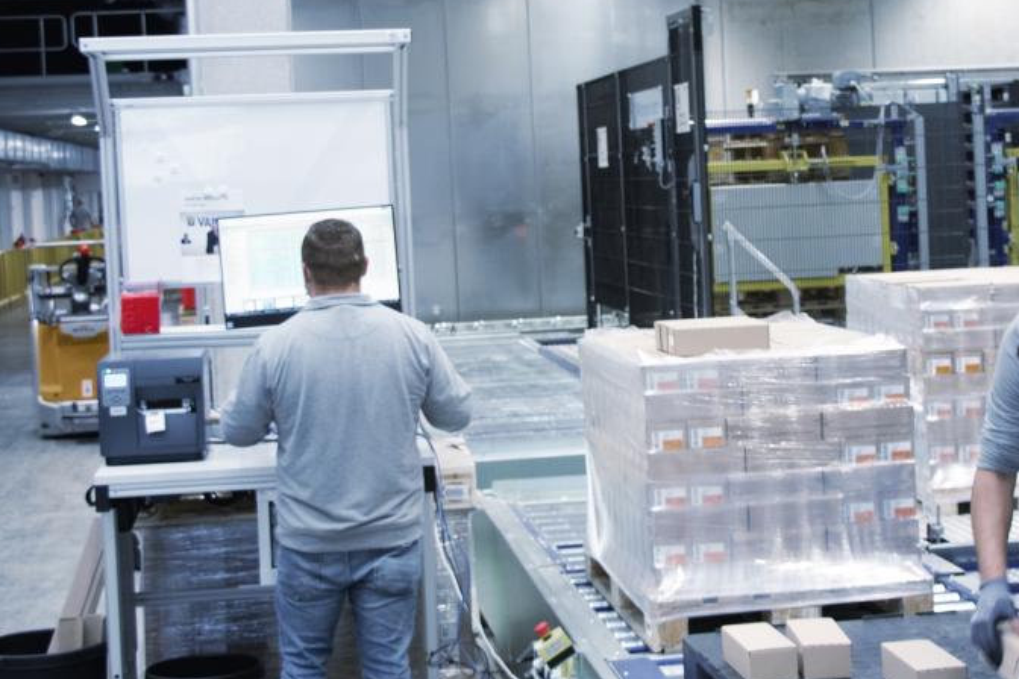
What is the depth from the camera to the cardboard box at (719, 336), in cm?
564.1
